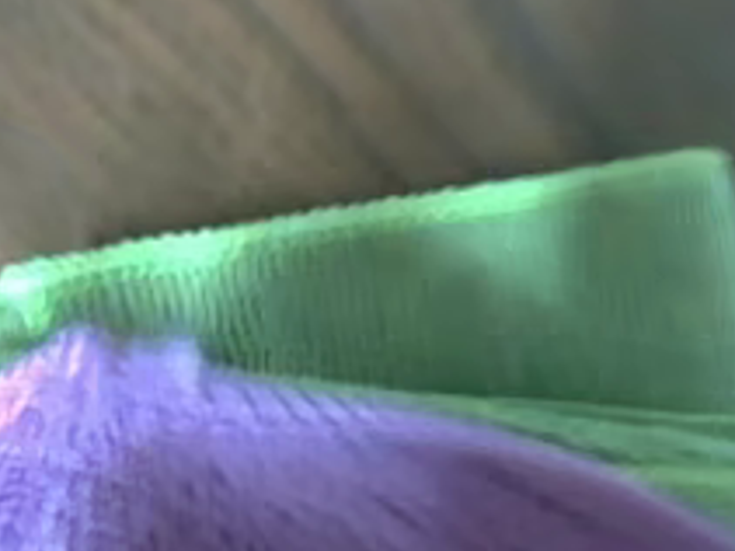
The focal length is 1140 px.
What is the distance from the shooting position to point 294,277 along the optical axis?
0.17m

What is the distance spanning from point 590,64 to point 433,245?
66 mm

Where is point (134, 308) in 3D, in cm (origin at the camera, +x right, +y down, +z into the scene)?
(-3.2, 0.5, 17.1)

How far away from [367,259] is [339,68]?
0.160ft

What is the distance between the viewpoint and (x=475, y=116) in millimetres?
210

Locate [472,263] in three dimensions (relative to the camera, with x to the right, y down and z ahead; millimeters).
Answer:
(16, -2, 172)

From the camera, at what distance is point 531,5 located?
0.706 ft

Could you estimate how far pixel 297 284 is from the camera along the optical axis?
17.2cm

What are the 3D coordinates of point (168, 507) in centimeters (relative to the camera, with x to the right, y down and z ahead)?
(-2.6, 3.1, 16.0)

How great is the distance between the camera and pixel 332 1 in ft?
0.68

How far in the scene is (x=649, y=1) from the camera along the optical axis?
0.22 metres

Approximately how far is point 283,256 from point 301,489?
34 mm

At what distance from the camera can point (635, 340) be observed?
0.17 m

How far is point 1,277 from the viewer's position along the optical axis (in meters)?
0.18

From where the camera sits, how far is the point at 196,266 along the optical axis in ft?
0.56

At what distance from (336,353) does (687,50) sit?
0.10 metres

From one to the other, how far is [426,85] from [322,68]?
0.02 metres
